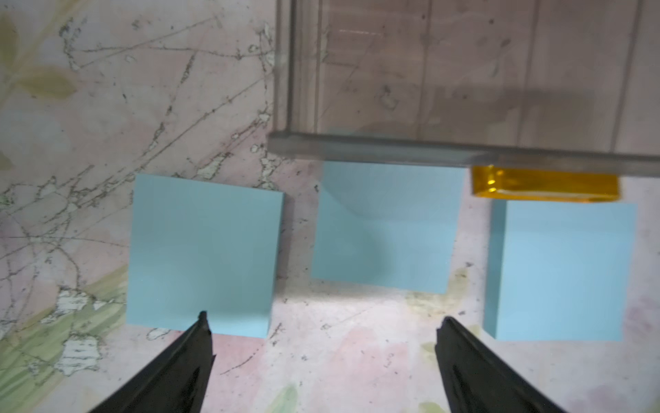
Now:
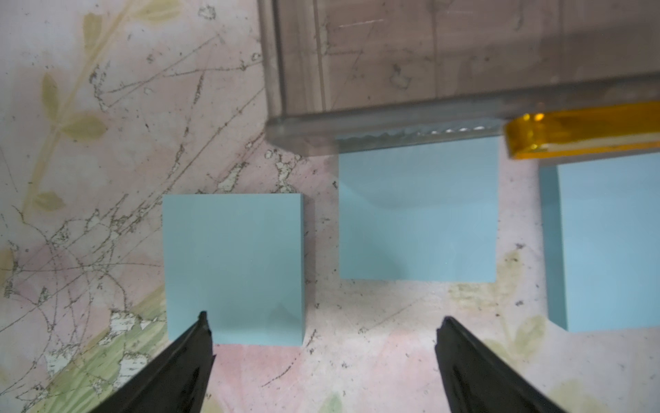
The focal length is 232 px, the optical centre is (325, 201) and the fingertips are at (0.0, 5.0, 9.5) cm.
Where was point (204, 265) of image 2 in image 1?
[175, 251]
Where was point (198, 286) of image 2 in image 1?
[166, 271]
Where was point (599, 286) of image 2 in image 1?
[524, 305]
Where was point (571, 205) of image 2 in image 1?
[514, 237]
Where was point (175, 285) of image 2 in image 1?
[140, 268]
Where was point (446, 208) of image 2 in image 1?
[413, 225]
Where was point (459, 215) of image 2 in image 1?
[423, 232]
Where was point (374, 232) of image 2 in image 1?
[348, 238]
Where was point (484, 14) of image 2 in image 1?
[468, 57]
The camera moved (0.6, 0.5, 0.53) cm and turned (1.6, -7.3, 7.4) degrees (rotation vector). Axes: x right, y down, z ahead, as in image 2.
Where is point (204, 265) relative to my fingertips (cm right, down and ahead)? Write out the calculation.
Match in image 1: (175, 251)
Lens distortion: small
Corrected for the turn = (175, 251) rotated by (-1.6, 7.3, -7.4) degrees = (220, 270)
Shift in x = 220 − 204 = 16 px
Pixels from centre = 220 − 325 = -105 px
Depth = (focal length × move right − pixels from centre × move ahead) ÷ shift = (232 × 0.6 − (-105) × 0.53) ÷ 16 = (139.2 − (-55.65)) ÷ 16 = 194.85 ÷ 16 = 12.2 cm
Right of the camera ≈ -6.4 cm
Down from the camera ≈ 3.1 cm
Offset = (right, down, depth) − fingertips = (-6.4, 3.1, 12.2) − (0.0, 5.0, 9.5) = (-6.4, -1.9, 2.7) cm
Between the fingers? no
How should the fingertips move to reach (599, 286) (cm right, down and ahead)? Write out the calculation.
Match in image 1: (524, 305)
Lens distortion: small
Corrected for the turn = (524, 305) rotated by (-1.6, 7.3, -7.4) degrees = (600, 295)
Shift in y = 295 − 286 = 9 px, too small to triangulate
Depth by eye ≈ 11.0 cm
Right of the camera ≈ 13.0 cm
Down from the camera ≈ 3.8 cm
Offset = (right, down, depth) − fingertips = (13.0, 3.8, 11.0) − (0.0, 5.0, 9.5) = (13.0, -1.2, 1.5) cm
Between the fingers? no
